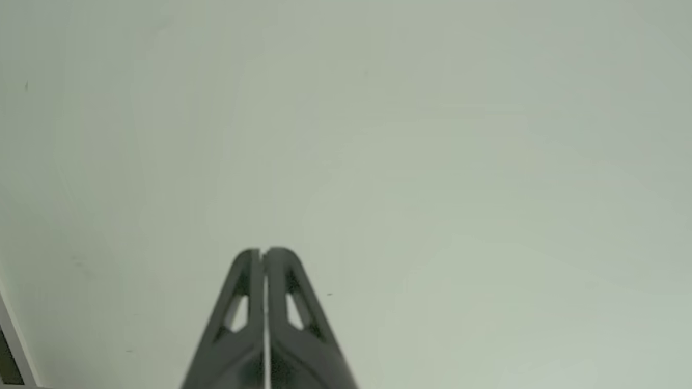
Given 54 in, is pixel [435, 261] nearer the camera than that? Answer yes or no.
Yes.
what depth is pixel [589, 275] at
~84.4 cm.
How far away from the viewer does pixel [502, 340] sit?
~90.8 cm.
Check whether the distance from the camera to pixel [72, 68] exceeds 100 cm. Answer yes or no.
No.
